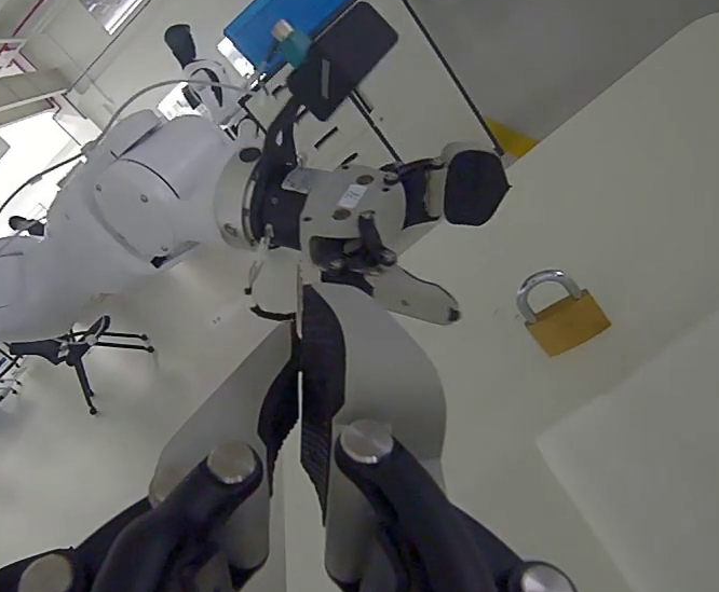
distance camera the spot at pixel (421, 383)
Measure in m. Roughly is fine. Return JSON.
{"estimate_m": 0.1}
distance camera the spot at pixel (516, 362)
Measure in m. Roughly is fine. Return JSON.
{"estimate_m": 0.4}
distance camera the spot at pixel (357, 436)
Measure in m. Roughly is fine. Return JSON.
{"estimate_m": 0.1}
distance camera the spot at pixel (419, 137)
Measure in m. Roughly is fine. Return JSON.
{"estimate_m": 2.4}
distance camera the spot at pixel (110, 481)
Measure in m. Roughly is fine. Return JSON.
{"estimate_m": 2.5}
